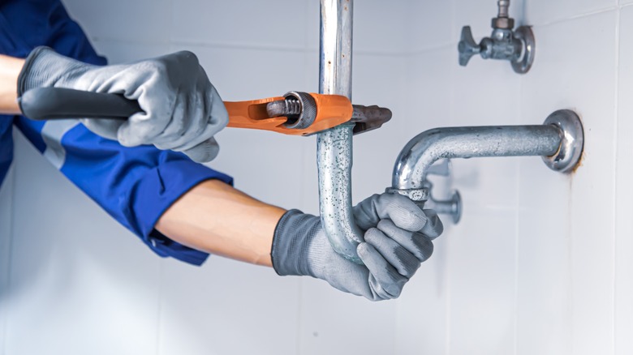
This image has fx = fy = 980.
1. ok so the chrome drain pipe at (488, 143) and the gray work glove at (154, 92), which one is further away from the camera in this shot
The chrome drain pipe.
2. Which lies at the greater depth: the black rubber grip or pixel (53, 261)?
Pixel (53, 261).
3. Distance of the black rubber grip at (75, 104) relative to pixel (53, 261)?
735 mm.
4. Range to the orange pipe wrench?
834 mm.
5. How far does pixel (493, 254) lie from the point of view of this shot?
1217 mm.
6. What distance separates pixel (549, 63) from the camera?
1068 mm.
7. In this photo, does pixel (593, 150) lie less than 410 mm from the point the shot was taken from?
No.
